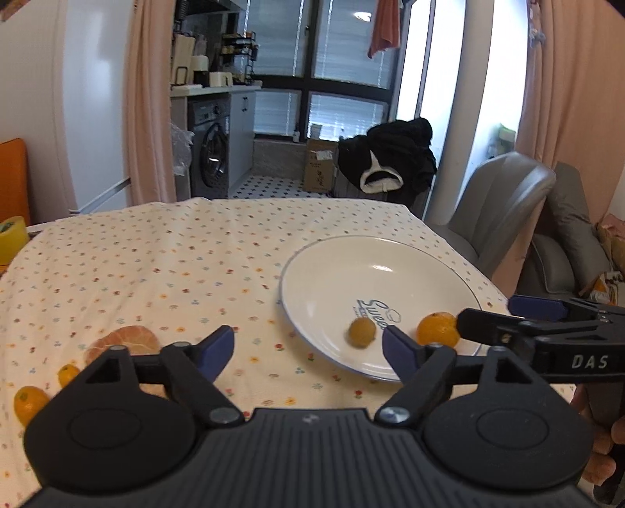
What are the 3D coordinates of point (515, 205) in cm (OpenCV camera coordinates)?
(67.5, -18.5, 76.9)

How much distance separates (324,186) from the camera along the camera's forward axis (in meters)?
2.462

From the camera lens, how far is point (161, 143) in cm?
104.4

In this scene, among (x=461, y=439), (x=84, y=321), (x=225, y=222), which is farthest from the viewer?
(x=225, y=222)

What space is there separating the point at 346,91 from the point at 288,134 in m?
0.697

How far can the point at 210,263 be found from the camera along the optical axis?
13.26 inches

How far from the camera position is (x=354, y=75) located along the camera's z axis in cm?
224.0

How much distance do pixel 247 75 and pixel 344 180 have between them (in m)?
1.818

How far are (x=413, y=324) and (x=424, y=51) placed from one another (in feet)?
6.378

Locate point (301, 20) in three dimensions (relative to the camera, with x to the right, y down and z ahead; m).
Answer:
(-0.083, -2.217, 1.991)

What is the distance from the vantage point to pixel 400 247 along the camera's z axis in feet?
1.132

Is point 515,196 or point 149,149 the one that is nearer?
point 515,196

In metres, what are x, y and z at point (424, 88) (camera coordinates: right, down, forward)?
(0.734, -1.113, 1.520)

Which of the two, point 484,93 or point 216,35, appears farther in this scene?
point 216,35

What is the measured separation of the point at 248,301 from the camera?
28.5 cm

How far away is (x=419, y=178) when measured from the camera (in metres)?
1.109

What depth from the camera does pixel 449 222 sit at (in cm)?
120.6

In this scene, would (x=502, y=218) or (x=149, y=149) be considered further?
(x=149, y=149)

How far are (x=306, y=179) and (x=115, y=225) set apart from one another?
7.190ft

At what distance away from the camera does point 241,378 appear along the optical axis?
21.5cm

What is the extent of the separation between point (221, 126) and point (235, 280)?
1781 mm

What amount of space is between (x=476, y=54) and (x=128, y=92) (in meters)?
1.406

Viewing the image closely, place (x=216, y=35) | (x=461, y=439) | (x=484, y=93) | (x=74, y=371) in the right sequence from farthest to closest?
(x=216, y=35) → (x=484, y=93) → (x=74, y=371) → (x=461, y=439)
